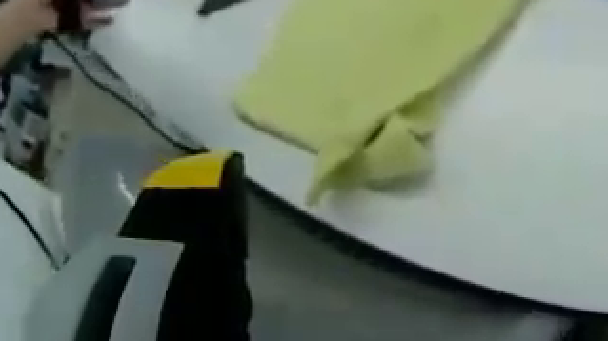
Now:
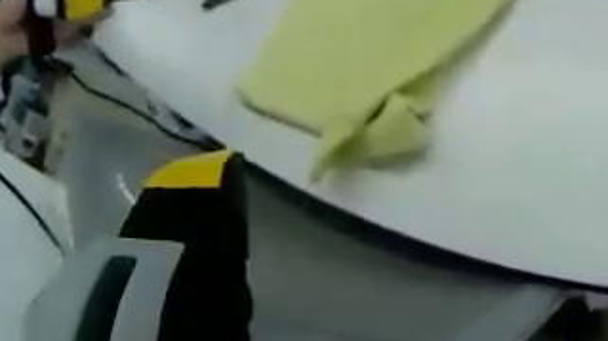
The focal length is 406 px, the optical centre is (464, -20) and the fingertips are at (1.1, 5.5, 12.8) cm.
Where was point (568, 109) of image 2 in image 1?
[574, 131]
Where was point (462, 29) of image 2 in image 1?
[464, 46]
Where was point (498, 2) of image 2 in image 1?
[502, 17]
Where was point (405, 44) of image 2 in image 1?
[405, 58]
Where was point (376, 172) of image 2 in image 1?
[375, 193]
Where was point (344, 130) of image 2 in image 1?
[341, 151]
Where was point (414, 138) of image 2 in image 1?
[414, 162]
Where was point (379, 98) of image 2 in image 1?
[378, 118]
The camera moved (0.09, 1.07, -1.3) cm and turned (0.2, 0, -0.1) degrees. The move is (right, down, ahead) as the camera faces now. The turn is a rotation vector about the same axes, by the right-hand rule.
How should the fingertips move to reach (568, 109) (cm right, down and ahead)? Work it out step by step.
Same point in image 1: (574, 131)
Lens distortion: too large to triangulate
Depth ~ 23.1 cm
Right of the camera ~ 6.3 cm
Down from the camera ~ 7.8 cm
From the fingertips = (right, down, depth) - fingertips = (6.3, 7.8, 23.1) - (1.1, 5.5, 12.8) = (5.2, 2.3, 10.3) cm
Between the fingers? no
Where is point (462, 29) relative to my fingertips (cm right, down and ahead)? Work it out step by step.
Same point in image 1: (464, 46)
Lens distortion: small
Corrected for the turn = (464, 46) rotated by (-0.2, 0, 0.1) degrees = (464, 47)
Shift in y = 47 - 29 = 18 px
Pixels from centre = 47 - (-20) = 67 px
Depth = (focal length * move down - pixels from centre * move ahead) / shift = (406 * 1.07 - 67 * (-1.3)) / 18 = (434.42 - (-87.1)) / 18 = 521.52 / 18 = 29.0 cm
Right of the camera = (x - centre x) * depth / focal length = (462 - 464) * 29.0 / 406 = -0.1 cm
Down from the camera = (y - centre y) * depth / focal length = (29 - (-20)) * 29.0 / 406 = 3.5 cm
From the fingertips = (right, down, depth) - fingertips = (-0.1, 3.5, 29.0) - (1.1, 5.5, 12.8) = (-1.2, -2.0, 16.2) cm
Between the fingers? no
